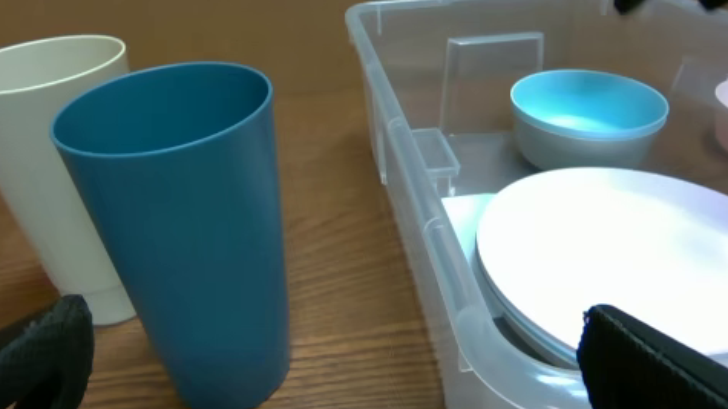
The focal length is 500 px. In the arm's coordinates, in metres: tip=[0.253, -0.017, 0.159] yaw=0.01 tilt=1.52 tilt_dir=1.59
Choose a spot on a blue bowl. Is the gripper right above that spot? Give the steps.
Blue bowl: pixel (575, 103)
Going straight down, the gripper lands: below the picture
Error right in the picture ≈ 0.199 m
Error up in the picture ≈ 0.336 m
Picture right, in the arm's axes = (cos(yaw), sin(yaw)) = (cos(0.01), sin(0.01)) = (1.000, 0.010)
Picture up, in the arm's axes = (-sin(yaw), cos(yaw)) = (-0.010, 1.000)
Move = error right × picture right + error up × picture up = 0.199 × (1.000, 0.010) + 0.336 × (-0.010, 1.000) = (0.196, 0.338) m
New position = tip + move = (0.253, -0.017) + (0.196, 0.338) = (0.449, 0.321) m
Distance to move = √(0.196² + 0.338²) = 0.391 m
Lined up (within 0.02 m)? 0.391 ≥ 0.02, so no
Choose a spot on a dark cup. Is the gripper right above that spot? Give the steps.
Dark cup: pixel (187, 176)
Going straight down, the gripper lands: below the picture
Error right in the picture ≈ -0.055 m
Error up in the picture ≈ 0.081 m
Picture right, in the arm's axes = (cos(yaw), sin(yaw)) = (cos(0.01), sin(0.01)) = (1.000, 0.010)
Picture up, in the arm's axes = (-sin(yaw), cos(yaw)) = (-0.010, 1.000)
Move = error right × picture right + error up × picture up = -0.055 × (1.000, 0.010) + 0.081 × (-0.010, 1.000) = (-0.056, 0.080) m
New position = tip + move = (0.253, -0.017) + (-0.056, 0.080) = (0.197, 0.063) m
Distance to move = √((-0.056)² + 0.080²) = 0.098 m
Lined up (within 0.02 m)? 0.098 ≥ 0.02, so no
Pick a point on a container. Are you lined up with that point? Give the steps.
Container: pixel (446, 46)
Going straight down, the gripper lands: below the picture
Error right in the picture ≈ 0.091 m
Error up in the picture ≈ 0.377 m
Picture right, in the arm's axes = (cos(yaw), sin(yaw)) = (cos(0.01), sin(0.01)) = (1.000, 0.010)
Picture up, in the arm's axes = (-sin(yaw), cos(yaw)) = (-0.010, 1.000)
Move = error right × picture right + error up × picture up = 0.091 × (1.000, 0.010) + 0.377 × (-0.010, 1.000) = (0.087, 0.378) m
New position = tip + move = (0.253, -0.017) + (0.087, 0.378) = (0.340, 0.361) m
Distance to move = √(0.087² + 0.378²) = 0.388 m
Lined up (within 0.02 m)? 0.388 ≥ 0.02, so no
